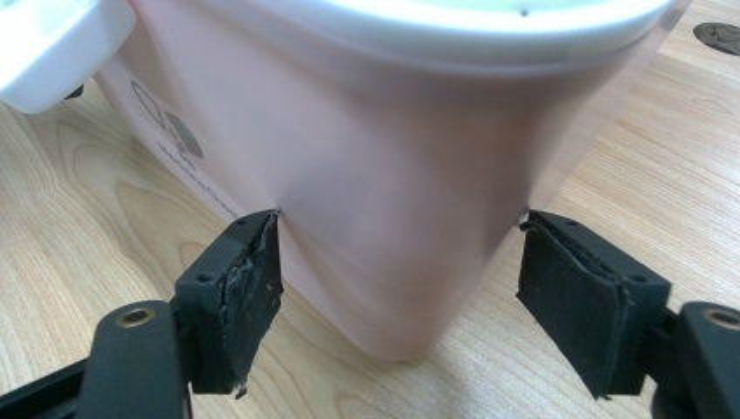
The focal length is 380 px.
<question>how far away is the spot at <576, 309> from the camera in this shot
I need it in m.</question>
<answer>Somewhere near 0.079m.</answer>
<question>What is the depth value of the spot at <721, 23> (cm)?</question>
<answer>Its depth is about 30.2cm.</answer>
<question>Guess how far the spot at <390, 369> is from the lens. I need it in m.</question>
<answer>Around 0.145m.</answer>
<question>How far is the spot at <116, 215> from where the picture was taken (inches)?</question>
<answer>It's 7.3in away.</answer>
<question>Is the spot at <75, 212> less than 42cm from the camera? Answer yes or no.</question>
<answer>yes</answer>
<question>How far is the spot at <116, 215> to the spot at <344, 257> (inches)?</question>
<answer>approx 6.1in</answer>
